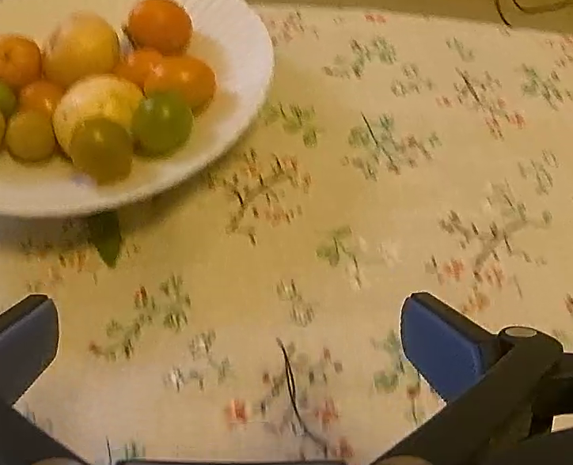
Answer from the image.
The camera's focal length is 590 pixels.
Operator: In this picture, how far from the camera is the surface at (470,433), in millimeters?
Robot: From the lens, the surface at (470,433) is about 69 millimeters away.
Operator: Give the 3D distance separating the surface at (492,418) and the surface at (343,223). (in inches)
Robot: The Euclidean distance from the surface at (492,418) to the surface at (343,223) measures 8.3 inches.
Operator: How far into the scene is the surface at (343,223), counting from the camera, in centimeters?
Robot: The depth of the surface at (343,223) is 28.0 centimeters.
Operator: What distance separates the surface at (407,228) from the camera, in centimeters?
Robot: The surface at (407,228) lies at roughly 27.7 centimeters from the camera.
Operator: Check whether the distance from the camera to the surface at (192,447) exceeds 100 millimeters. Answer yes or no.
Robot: Yes
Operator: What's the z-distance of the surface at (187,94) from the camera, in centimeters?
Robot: The estimated depth of the surface at (187,94) from the camera is 28.5 centimeters.
